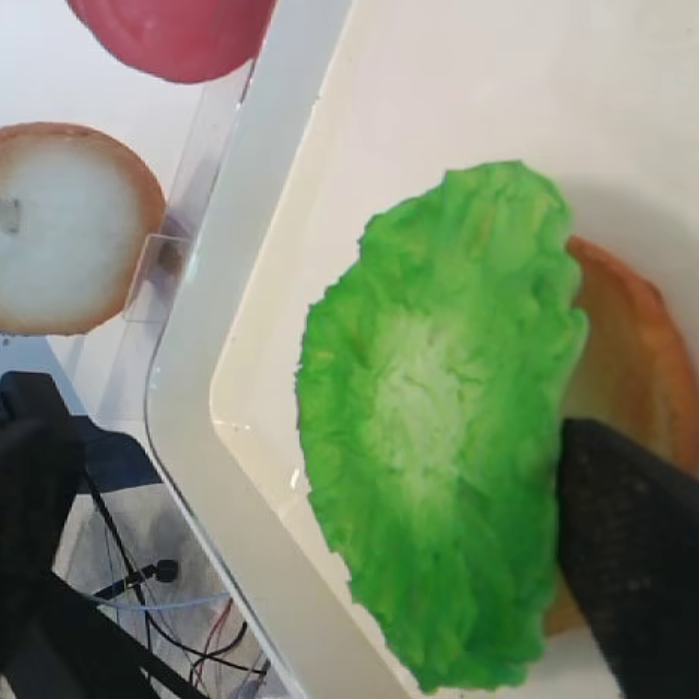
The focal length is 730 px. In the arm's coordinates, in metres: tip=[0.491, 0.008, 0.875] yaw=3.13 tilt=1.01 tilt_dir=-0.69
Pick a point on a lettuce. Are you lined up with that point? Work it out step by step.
Lettuce: pixel (439, 415)
Where the gripper would land if it went straight down: (388, 465)
Error right in the image: about 0.011 m
Error up in the image: about 0.009 m
Image right, in the arm's axes = (cos(yaw), sin(yaw)) = (cos(3.13), sin(3.13)) = (-1.000, 0.012)
Image up, in the arm's axes = (-sin(yaw), cos(yaw)) = (-0.012, -1.000)
Move = error right * image right + error up * image up = 0.011 * (-1.000, 0.012) + 0.009 * (-0.012, -1.000) = (-0.011, -0.009) m
New position = tip + move = (0.491, 0.008) + (-0.011, -0.009) = (0.480, -0.001) m
Distance to move = sqrt((-0.011)^2 + (-0.009)^2) = 0.014 m
Lined up (within 0.02 m)? 0.014 < 0.02, so yes
